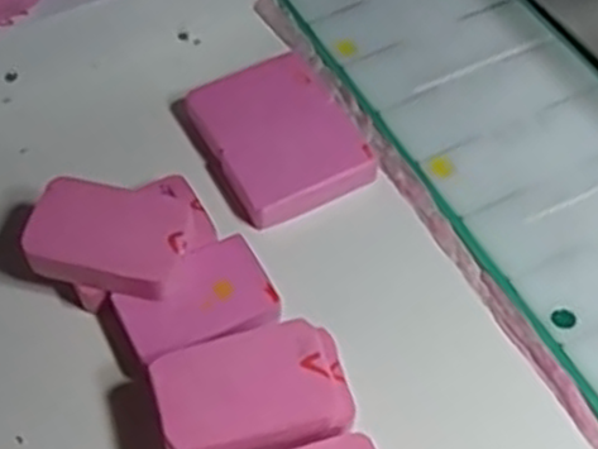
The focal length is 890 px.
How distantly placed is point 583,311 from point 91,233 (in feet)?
0.73

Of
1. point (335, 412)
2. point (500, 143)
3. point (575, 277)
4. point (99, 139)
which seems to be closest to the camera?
point (335, 412)

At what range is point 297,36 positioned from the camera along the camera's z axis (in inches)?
20.09

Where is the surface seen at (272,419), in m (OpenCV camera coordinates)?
(-0.011, 0.076, 0.347)

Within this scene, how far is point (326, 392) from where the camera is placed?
1.169 ft

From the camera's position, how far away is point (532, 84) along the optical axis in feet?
1.58

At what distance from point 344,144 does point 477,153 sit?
69mm

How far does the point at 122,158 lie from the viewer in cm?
52.7

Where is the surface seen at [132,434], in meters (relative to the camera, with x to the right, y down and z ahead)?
(-0.072, 0.090, 0.377)

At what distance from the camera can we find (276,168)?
444mm

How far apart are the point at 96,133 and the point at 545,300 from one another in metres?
0.27

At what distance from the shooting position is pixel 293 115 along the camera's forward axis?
1.506 feet

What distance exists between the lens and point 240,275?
40.1cm

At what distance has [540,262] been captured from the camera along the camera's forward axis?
42.2cm

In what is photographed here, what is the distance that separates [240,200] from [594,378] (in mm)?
180

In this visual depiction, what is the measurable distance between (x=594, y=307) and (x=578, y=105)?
0.12 meters

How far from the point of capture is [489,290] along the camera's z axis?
422 millimetres

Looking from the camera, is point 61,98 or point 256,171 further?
point 61,98

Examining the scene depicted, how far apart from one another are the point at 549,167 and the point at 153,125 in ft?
0.73

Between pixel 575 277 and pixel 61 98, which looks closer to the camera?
pixel 575 277

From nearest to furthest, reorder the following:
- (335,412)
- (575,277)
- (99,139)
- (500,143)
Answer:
(335,412)
(575,277)
(500,143)
(99,139)

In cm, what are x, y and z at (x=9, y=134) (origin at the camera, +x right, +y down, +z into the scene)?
(-16.6, -5.2, 49.8)

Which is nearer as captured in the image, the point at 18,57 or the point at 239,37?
the point at 18,57
